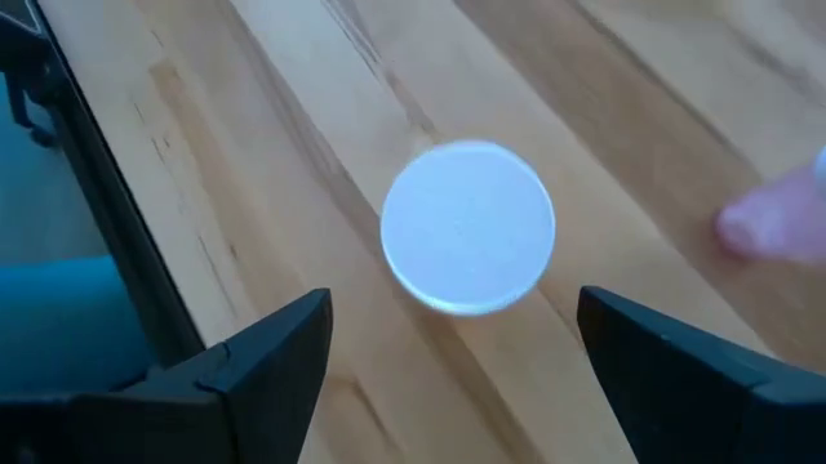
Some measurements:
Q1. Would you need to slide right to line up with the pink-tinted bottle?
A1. yep

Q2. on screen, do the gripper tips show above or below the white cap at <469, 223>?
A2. below

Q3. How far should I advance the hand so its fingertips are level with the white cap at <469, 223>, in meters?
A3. 0.005

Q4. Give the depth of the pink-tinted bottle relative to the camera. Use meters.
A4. 0.145

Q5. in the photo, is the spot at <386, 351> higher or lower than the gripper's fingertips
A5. lower

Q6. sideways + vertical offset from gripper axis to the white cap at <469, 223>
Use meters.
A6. right 0.002, then up 0.020

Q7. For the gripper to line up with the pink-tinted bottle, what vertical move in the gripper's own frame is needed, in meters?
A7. up 0.007

